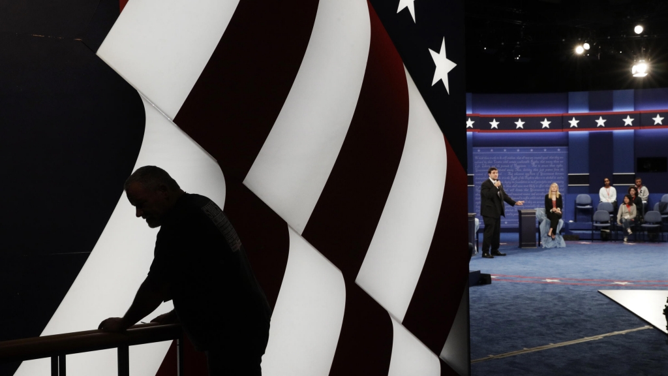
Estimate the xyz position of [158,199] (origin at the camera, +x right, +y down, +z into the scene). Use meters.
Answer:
(-0.52, 0.03, 1.54)

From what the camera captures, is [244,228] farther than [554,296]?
No

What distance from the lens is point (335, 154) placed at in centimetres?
242

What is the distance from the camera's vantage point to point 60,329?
1.86m

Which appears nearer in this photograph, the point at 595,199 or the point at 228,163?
the point at 228,163

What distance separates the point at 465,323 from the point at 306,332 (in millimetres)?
1146

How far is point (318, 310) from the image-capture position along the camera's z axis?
2.38m

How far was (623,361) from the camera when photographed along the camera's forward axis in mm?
3334

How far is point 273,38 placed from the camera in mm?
2211

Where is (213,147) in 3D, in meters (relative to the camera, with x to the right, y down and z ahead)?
(-0.48, -0.16, 2.08)

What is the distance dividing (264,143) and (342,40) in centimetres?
65

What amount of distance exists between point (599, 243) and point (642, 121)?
3.81 m

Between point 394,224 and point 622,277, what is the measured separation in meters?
5.19

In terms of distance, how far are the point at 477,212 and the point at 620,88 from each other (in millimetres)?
4834

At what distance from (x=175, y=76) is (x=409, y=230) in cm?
144

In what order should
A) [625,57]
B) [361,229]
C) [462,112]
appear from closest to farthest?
[361,229] → [462,112] → [625,57]

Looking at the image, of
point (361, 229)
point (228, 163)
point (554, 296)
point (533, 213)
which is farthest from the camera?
point (533, 213)

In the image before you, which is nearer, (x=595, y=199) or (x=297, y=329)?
(x=297, y=329)

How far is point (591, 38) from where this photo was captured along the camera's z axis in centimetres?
1046

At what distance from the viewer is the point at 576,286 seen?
593 cm

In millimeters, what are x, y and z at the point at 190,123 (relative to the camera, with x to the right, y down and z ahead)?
(-566, -255, 2033)

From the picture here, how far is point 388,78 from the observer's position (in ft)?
8.69

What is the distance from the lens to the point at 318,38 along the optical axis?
7.75 ft
